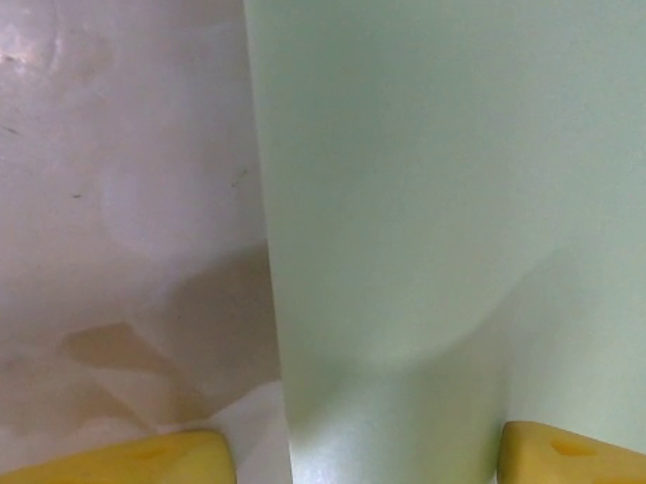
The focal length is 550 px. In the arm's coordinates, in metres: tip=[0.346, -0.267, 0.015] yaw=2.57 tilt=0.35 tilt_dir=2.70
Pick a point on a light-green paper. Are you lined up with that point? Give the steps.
Light-green paper: at (507, 95)
Going straight down, the gripper lands at: (355, 446)
Offset right in the picture ≈ 0.021 m
Offset up in the picture ≈ 0.058 m
Picture right, in the arm's axes = (cos(yaw), sin(yaw)) = (cos(2.57), sin(2.57)) = (-0.841, 0.541)
Picture up, in the arm's axes = (-sin(yaw), cos(yaw)) = (-0.541, -0.841)
Move = offset right × picture right + offset up × picture up = 0.021 × (-0.841, 0.541) + 0.058 × (-0.541, -0.841) = (-0.049, -0.037) m
Target = tip + move = (0.346, -0.267) + (-0.049, -0.037) = (0.297, -0.304) m
Length of the move = √((-0.049)² + (-0.037)²) = 0.061 m
Lined up (within 0.02 m)? 0.061 ≥ 0.02, so no
